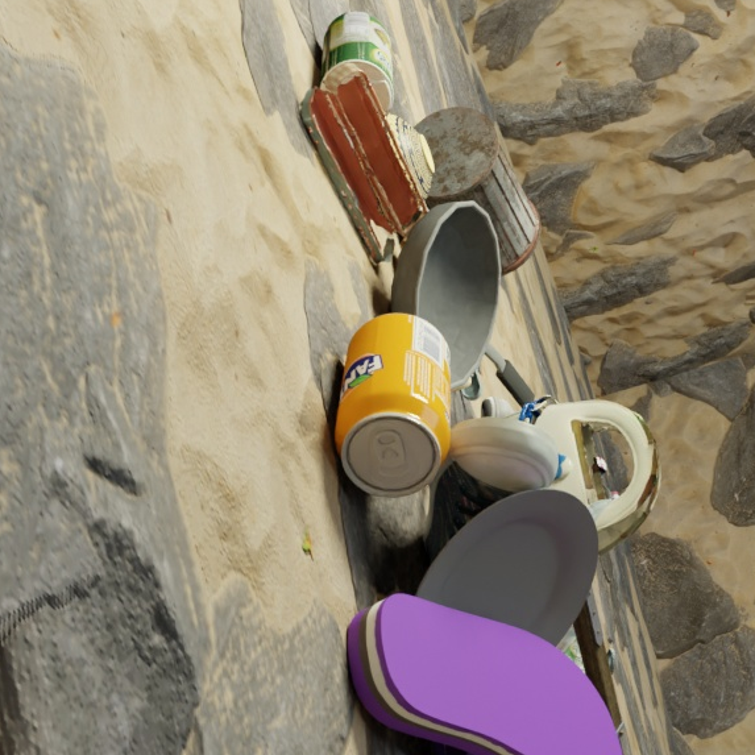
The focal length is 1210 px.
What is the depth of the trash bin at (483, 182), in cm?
150.3
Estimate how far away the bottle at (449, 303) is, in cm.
125.6
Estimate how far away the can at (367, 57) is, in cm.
113.2
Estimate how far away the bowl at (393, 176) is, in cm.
123.9
